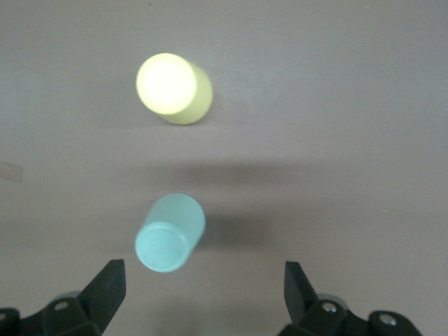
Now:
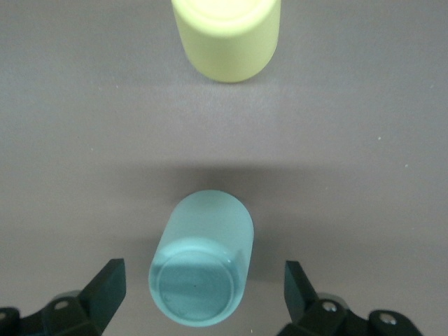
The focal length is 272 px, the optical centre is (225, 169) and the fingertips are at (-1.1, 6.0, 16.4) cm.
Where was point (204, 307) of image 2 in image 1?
[166, 260]
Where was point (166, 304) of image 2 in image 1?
[145, 259]
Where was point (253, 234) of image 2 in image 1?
[203, 220]
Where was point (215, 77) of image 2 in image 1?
[174, 122]
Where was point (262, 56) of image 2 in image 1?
[200, 112]
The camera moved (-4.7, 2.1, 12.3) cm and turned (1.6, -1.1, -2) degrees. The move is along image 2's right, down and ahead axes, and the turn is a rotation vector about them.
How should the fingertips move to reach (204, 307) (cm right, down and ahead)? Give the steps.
In image 1: (166, 260)
Lens distortion: small
Without the rotation = (166, 260) rotated by (-1.6, 1.1, 2) degrees = (168, 266)
Parallax in y = 266 − 307 = -41 px
Pixels from centre = 266 − 169 = 97 px
Depth = (focal length × move down − pixels from centre × move ahead) / parallax = (272 × 2.1 − 97 × 12.3) / (-41) = (571.2 − 1193.1) / (-41) = -621.9 / (-41) = 15.2 cm
Right of the camera = (x − centre x) × depth / focal length = (204 − 225) × 15.2 / 272 = -1.2 cm
Down from the camera = (y − centre y) × depth / focal length = (307 − 169) × 15.2 / 272 = 7.7 cm
Offset = (right, down, depth) − fingertips = (-1.2, 7.7, 15.2) − (-1.1, 6.0, 16.4) = (-0.1, 1.7, -1.2) cm
Is that point where the fingertips would close? maybe
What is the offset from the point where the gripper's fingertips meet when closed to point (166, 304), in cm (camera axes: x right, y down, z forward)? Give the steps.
In image 1: (145, 259)
Lens distortion: small
Without the rotation = (145, 259) rotated by (-1.6, 1.1, 2) degrees = (147, 264)
Parallax in y = 264 − 304 = -40 px
Pixels from centre = 264 − 169 = 95 px
Depth = (focal length × move down − pixels from centre × move ahead) / parallax = (272 × 2.1 − 95 × 12.3) / (-40) = (571.2 − 1168.5) / (-40) = -597.3 / (-40) = 14.9 cm
Right of the camera = (x − centre x) × depth / focal length = (166 − 225) × 14.9 / 272 = -3.2 cm
Down from the camera = (y − centre y) × depth / focal length = (304 − 169) × 14.9 / 272 = 7.4 cm
Offset = (right, down, depth) − fingertips = (-3.2, 7.4, 14.9) − (-1.1, 6.0, 16.4) = (-2.1, 1.4, -1.5) cm
Is that point where the fingertips would close? maybe
